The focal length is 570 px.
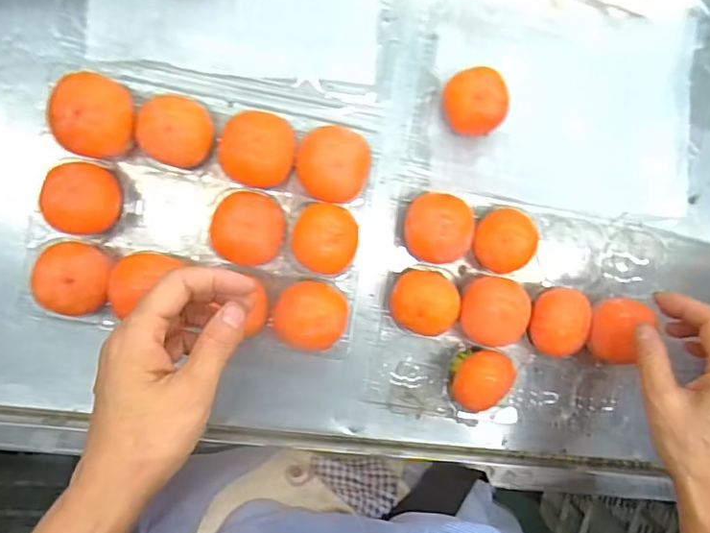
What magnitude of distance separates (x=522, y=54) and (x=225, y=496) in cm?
37.6

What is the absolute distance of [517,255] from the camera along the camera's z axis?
0.407m

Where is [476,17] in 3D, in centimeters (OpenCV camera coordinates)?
(9.2, -18.6, 42.5)

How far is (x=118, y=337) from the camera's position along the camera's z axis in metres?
0.277

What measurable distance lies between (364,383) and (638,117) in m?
0.298

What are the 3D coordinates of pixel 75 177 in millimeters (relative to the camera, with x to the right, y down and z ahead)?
(-176, -56, 371)

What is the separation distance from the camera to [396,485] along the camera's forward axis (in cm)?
35.1

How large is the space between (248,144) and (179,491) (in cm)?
22.1

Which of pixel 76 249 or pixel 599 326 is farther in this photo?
pixel 599 326

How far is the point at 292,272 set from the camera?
0.411 m

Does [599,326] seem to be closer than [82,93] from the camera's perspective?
No

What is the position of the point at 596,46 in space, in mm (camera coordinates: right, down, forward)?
(188, -171, 435)

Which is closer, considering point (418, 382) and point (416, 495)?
point (416, 495)

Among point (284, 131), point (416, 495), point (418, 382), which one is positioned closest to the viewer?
point (416, 495)

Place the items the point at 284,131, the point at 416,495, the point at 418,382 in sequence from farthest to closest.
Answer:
the point at 418,382, the point at 284,131, the point at 416,495

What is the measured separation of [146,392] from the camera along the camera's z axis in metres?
0.271

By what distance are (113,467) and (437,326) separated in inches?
8.81

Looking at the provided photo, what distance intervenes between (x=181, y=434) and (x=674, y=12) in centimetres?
46.4

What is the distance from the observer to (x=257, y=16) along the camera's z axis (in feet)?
1.310

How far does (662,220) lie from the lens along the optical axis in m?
0.443

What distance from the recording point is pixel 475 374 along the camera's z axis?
399mm

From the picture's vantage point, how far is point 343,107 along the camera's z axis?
404 millimetres

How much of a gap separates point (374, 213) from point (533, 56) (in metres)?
0.174
